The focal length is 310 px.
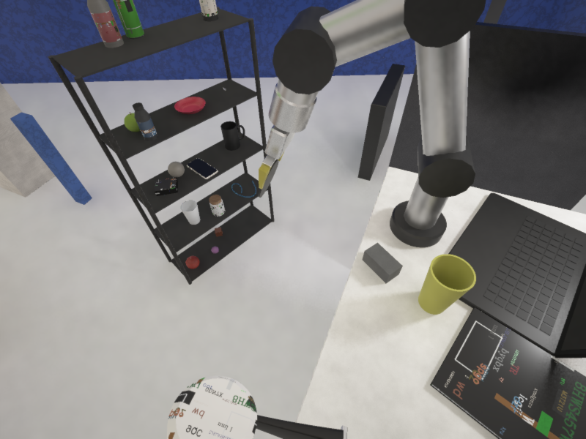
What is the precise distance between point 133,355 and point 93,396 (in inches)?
7.63

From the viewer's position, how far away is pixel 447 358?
50.9cm

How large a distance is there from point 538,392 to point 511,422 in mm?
70

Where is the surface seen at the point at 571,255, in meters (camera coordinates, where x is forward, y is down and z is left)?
(0.629, 0.073, -0.564)

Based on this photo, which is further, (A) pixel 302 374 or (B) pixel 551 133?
(A) pixel 302 374

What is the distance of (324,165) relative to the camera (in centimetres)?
219.4

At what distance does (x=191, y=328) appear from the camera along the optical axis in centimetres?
144.7

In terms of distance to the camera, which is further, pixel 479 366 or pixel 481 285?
pixel 481 285

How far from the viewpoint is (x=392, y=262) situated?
0.605m

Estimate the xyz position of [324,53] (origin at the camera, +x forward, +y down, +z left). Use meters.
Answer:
(0.409, -0.219, -0.042)

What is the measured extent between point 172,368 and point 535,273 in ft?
4.403

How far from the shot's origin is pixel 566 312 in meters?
0.554

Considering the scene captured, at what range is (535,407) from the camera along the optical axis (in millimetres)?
462

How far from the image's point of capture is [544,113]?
77.2 cm

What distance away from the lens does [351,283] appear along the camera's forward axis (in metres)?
0.614

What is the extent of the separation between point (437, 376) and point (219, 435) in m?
0.394

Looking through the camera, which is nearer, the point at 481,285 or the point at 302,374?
the point at 481,285
